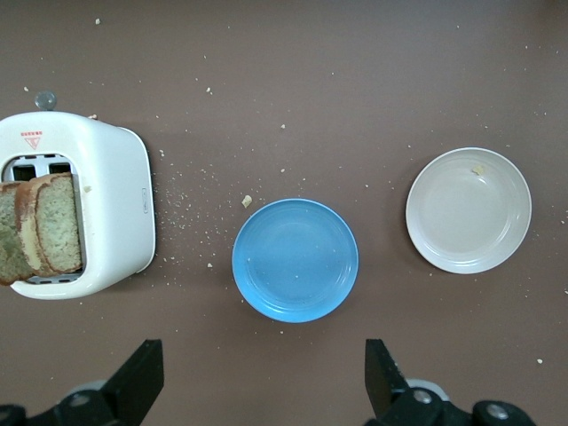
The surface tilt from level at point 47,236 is 71°.
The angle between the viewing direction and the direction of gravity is 4°.
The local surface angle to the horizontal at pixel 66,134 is 6°.
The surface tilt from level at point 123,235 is 88°.
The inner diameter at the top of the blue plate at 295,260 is 18.5 cm.
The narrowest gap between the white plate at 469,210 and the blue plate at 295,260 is 8.5 cm.
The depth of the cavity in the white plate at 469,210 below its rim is 1.4 cm.
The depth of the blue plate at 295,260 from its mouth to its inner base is 1.8 cm.
